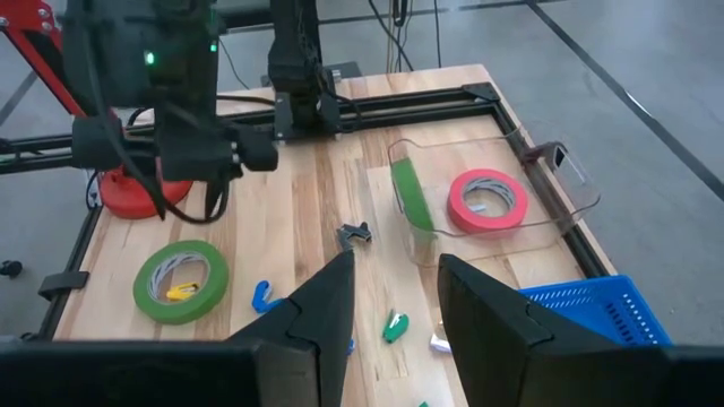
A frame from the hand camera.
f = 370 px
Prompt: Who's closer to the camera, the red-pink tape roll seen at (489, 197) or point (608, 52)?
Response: the red-pink tape roll seen at (489, 197)

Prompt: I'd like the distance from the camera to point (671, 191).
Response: ~168.5 cm

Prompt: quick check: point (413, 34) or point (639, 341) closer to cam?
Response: point (639, 341)

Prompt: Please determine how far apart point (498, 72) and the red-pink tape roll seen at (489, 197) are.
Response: ~207.7 cm

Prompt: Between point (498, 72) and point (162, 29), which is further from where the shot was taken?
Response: point (498, 72)

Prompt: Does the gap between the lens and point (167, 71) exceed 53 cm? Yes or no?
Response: no

